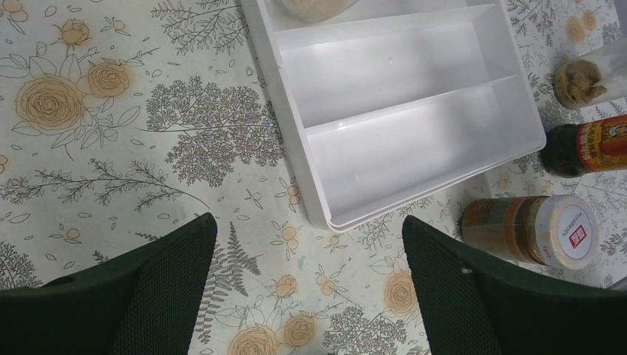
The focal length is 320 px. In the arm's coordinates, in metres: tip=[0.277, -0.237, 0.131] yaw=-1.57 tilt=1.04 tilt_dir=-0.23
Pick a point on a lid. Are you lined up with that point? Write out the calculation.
Lid: pixel (567, 233)
Going straight down, the gripper lands at: (258, 220)
Error right in the image ≈ 0.231 m
Error up in the image ≈ -0.009 m
Image right, in the arm's axes = (cos(yaw), sin(yaw)) = (cos(-1.57), sin(-1.57)) = (0.001, -1.000)
Image up, in the arm's axes = (-sin(yaw), cos(yaw)) = (1.000, 0.001)
Move = error right * image right + error up * image up = 0.231 * (0.001, -1.000) + (-0.009) * (1.000, 0.001) = (-0.009, -0.231) m
Target = tip + move = (0.277, -0.237) + (-0.009, -0.231) = (0.268, -0.468) m
Length of the move = sqrt((-0.009)^2 + (-0.231)^2) = 0.231 m
Lined up (within 0.02 m)? 0.231 >= 0.02, so no
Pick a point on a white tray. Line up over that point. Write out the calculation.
White tray: pixel (399, 90)
Going straight down, the gripper lands at: (258, 220)
Error right in the image ≈ 0.139 m
Error up in the image ≈ 0.132 m
Image right, in the arm's axes = (cos(yaw), sin(yaw)) = (cos(-1.57), sin(-1.57)) = (0.001, -1.000)
Image up, in the arm's axes = (-sin(yaw), cos(yaw)) = (1.000, 0.001)
Move = error right * image right + error up * image up = 0.139 * (0.001, -1.000) + 0.132 * (1.000, 0.001) = (0.132, -0.139) m
Target = tip + move = (0.277, -0.237) + (0.132, -0.139) = (0.409, -0.376) m
Length of the move = sqrt(0.132^2 + (-0.139)^2) = 0.192 m
Lined up before the move (within 0.02 m)? 0.192 >= 0.02, so no
